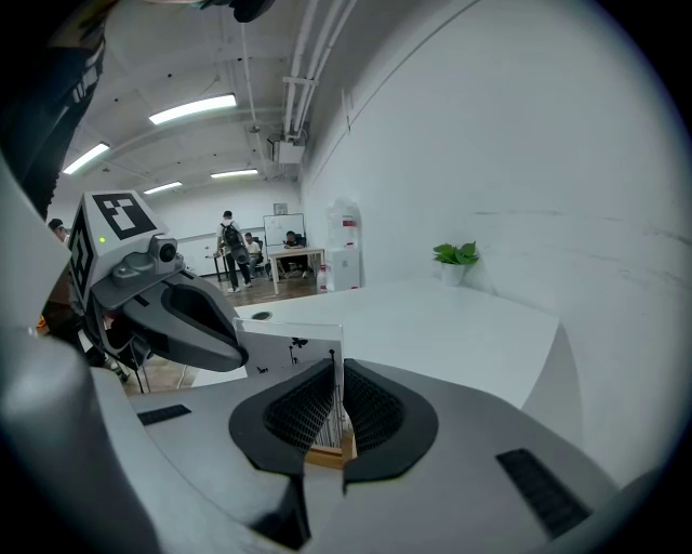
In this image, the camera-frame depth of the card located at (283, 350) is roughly 0.11 meters.
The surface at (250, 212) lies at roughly 4.08 meters from the camera.
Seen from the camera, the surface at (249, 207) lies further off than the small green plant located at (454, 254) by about 3.50 meters.
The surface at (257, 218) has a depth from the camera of 4.18 meters.
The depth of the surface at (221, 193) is 3.69 meters.
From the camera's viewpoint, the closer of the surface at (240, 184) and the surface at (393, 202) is the surface at (393, 202).
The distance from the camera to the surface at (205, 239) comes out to 3.78 meters.
